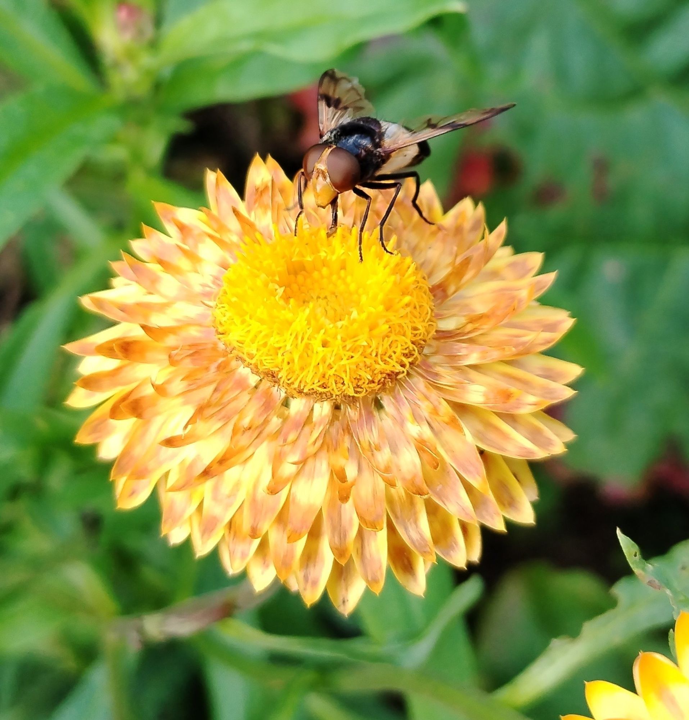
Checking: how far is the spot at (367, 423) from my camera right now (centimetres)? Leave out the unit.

9.7

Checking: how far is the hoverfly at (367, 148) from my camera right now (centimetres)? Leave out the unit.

9.9

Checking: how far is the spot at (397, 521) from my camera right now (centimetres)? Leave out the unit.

9.4

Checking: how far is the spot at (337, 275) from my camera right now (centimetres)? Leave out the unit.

9.9

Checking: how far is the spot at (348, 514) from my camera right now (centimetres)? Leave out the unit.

9.4

